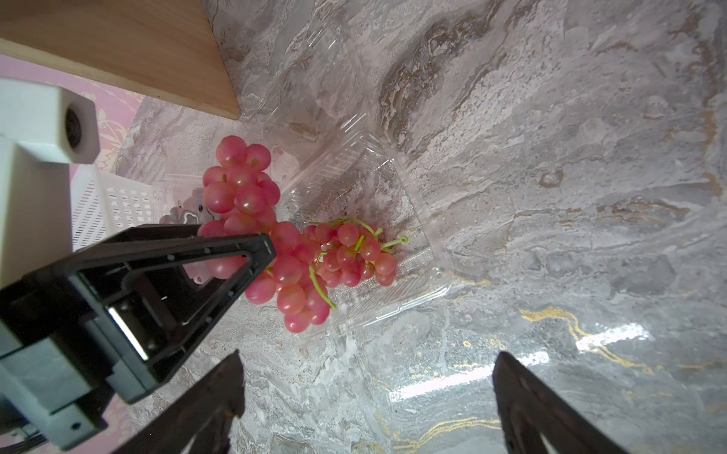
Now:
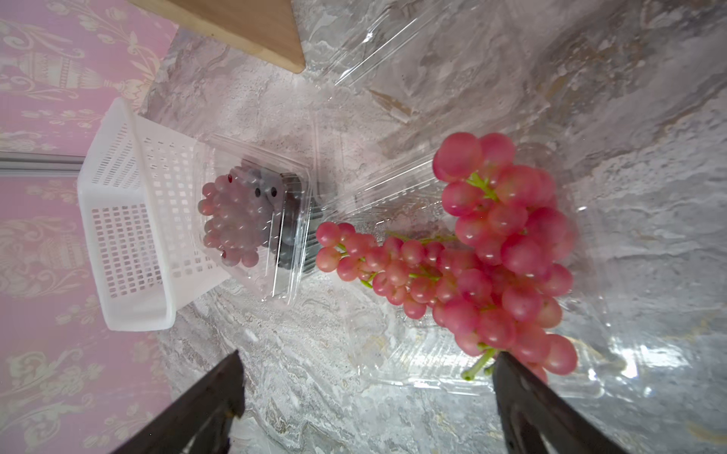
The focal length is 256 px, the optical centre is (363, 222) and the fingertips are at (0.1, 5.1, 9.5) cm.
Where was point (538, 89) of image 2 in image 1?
[387, 101]
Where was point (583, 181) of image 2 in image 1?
[424, 155]
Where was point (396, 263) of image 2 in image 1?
[314, 246]
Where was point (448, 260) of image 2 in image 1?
[345, 232]
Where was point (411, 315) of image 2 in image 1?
[330, 284]
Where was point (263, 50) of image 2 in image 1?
[202, 104]
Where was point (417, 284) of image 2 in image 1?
[327, 253]
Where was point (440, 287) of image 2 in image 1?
[338, 254]
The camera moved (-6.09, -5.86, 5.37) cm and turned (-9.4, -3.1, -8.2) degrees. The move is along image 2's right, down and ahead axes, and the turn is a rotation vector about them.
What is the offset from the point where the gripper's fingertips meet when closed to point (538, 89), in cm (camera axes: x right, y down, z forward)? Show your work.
Same point in image 1: (387, 101)
Lens distortion: small
Corrected for the turn = (387, 101) rotated by (9.4, 3.1, 8.2) degrees = (426, 50)
Shift in x = 426 - 538 = -112 px
Pixels from centre = 426 - 363 = 63 px
Depth = (focal length * move right - pixels from centre * move ahead) / shift = (256 * (-6.09) - 63 * 5.37) / (-112) = (-1559.04 - 338.31) / (-112) = -1897.35 / (-112) = 16.9 cm
Right of the camera: about 11.6 cm
Down from the camera: about -8.3 cm
From the fingertips = (right, down, depth) - fingertips = (11.6, -8.3, 16.9) - (0.1, 5.1, 9.5) = (11.5, -13.4, 7.4) cm
Between the fingers? no
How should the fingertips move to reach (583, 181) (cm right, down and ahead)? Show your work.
Same point in image 1: (424, 155)
Lens distortion: small
Corrected for the turn = (424, 155) rotated by (9.4, 3.1, 8.2) degrees = (456, 118)
Shift in x = 456 - 583 = -127 px
Pixels from centre = 456 - 363 = 93 px
Depth = (focal length * move right - pixels from centre * move ahead) / shift = (256 * (-6.09) - 93 * 5.37) / (-127) = (-1559.04 - 499.41) / (-127) = -2058.45 / (-127) = 16.2 cm
Right of the camera: about 14.0 cm
Down from the camera: about -2.4 cm
From the fingertips = (right, down, depth) - fingertips = (14.0, -2.4, 16.2) - (0.1, 5.1, 9.5) = (13.9, -7.5, 6.7) cm
Between the fingers? no
